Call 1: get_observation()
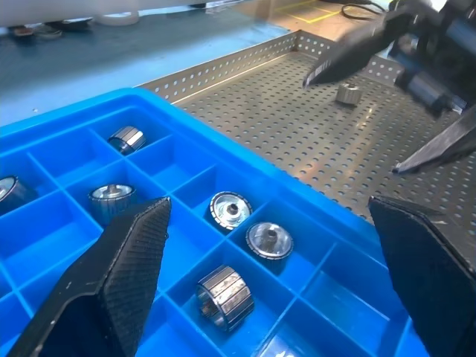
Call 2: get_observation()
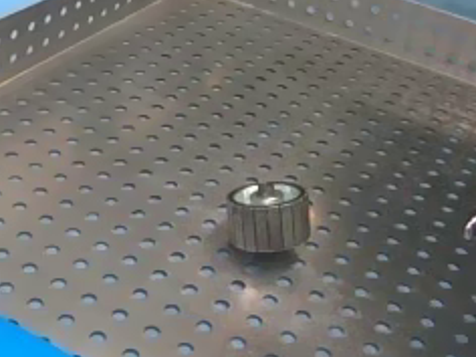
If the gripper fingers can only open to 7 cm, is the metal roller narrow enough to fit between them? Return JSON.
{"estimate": true}
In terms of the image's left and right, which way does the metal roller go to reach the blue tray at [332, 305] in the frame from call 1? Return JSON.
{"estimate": "right"}
